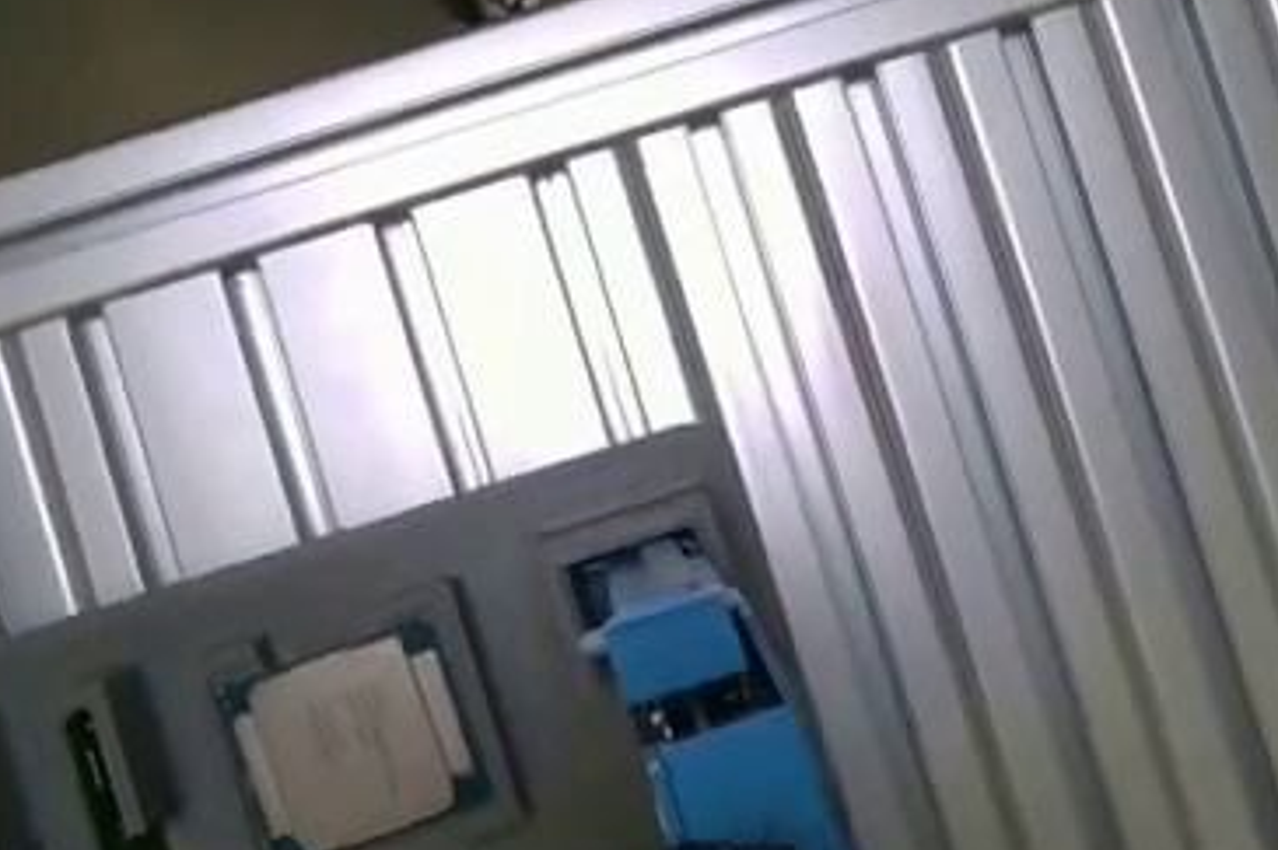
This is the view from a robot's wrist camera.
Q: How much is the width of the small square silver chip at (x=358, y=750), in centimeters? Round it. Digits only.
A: 5
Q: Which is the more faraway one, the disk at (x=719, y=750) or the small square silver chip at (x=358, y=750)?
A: small square silver chip
